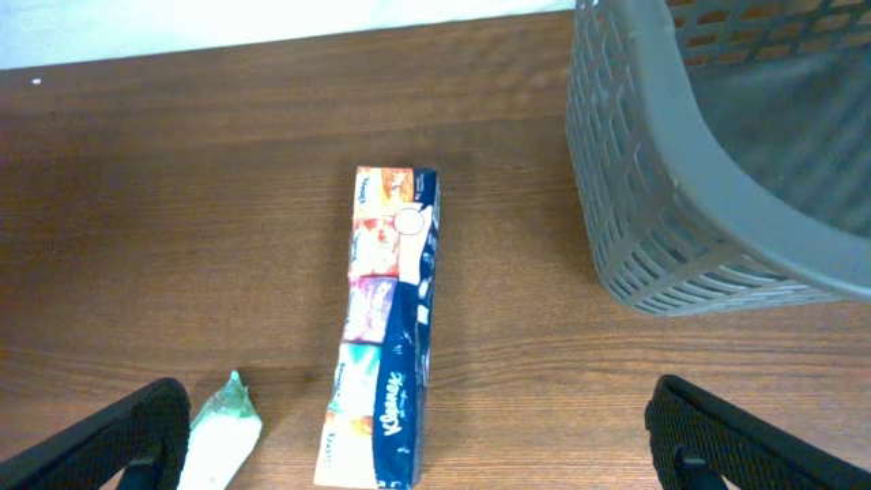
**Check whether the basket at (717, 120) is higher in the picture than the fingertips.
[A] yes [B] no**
A

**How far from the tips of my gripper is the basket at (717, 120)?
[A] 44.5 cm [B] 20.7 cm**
A

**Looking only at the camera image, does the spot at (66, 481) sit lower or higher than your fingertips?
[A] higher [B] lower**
B

